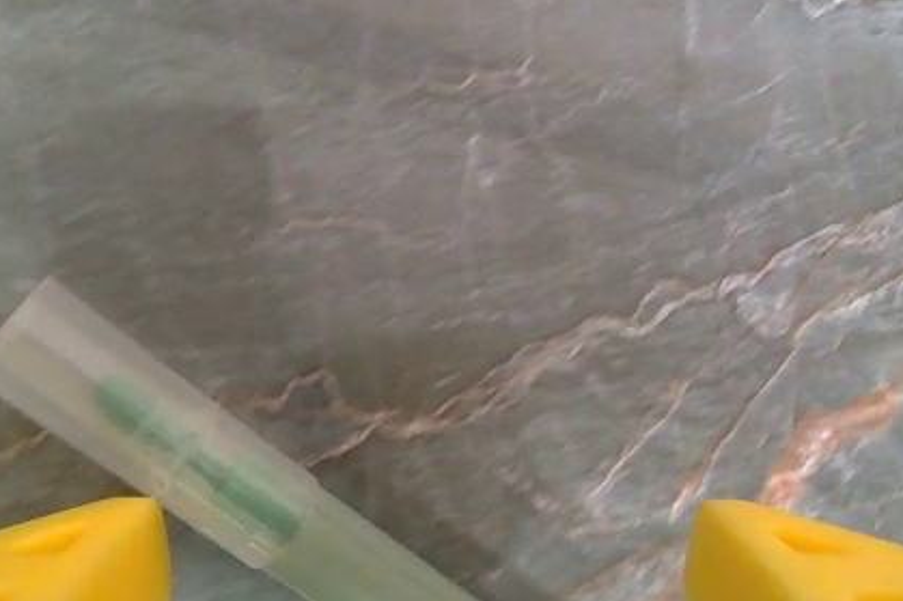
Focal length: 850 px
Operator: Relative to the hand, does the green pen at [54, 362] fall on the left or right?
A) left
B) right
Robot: A)
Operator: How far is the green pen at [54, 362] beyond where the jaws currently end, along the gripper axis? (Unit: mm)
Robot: 7 millimetres
